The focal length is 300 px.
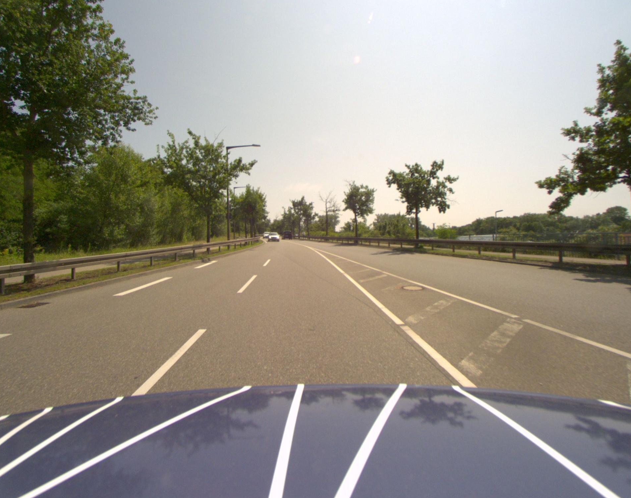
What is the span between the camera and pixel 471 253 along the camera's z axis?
18.2 metres

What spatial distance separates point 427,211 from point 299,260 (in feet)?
42.4

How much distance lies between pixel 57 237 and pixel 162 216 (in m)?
8.79

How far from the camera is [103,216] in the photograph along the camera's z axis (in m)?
19.9

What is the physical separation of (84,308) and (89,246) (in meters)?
13.0

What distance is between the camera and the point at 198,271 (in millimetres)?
13127

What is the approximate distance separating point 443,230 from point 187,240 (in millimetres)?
22519

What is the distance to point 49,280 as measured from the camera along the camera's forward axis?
9.97 meters

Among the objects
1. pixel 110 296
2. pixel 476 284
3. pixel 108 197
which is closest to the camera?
pixel 110 296

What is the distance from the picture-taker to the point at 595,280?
9.09m

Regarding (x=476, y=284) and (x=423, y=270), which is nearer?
(x=476, y=284)

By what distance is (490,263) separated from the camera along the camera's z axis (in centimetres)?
1353

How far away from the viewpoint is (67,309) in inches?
274

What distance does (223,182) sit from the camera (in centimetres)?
2083

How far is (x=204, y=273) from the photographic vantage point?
12.5 metres

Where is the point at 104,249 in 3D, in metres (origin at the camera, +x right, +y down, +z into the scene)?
(-14.43, -0.01, 19.91)

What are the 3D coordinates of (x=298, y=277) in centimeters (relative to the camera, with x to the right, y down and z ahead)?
(-65, 101, 1096)

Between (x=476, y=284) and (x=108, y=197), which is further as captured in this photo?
(x=108, y=197)

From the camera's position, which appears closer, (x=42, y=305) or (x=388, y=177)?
(x=42, y=305)

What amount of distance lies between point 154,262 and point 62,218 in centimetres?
677

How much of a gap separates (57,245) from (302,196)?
174 ft

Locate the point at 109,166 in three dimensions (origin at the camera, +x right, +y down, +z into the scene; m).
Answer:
(-13.50, -5.37, 18.79)

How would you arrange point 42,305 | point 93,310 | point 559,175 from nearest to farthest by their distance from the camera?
point 93,310 < point 42,305 < point 559,175
